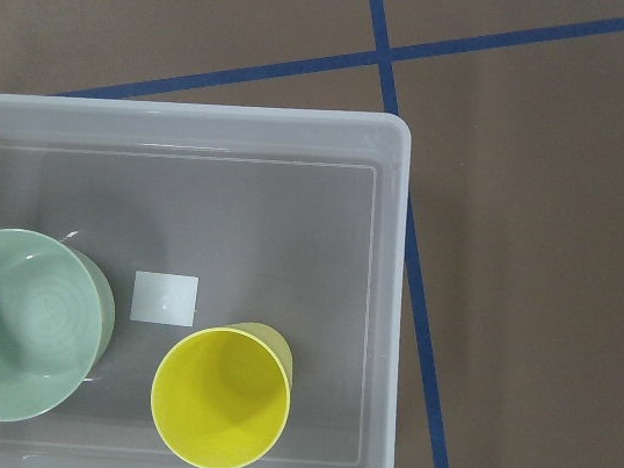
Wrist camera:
Shifting the small white label located at column 165, row 297 onto where the yellow cup located at column 224, row 380 is means going, along the camera's axes, 4.6 cm to the right, 5.4 cm down and 1.4 cm back.
The move from the yellow cup located at column 224, row 380 to the mint-green bowl located at column 49, row 297 in camera left/right, up/down and forward/back is 12.9 cm to the left, 5.5 cm up and 1.2 cm forward.
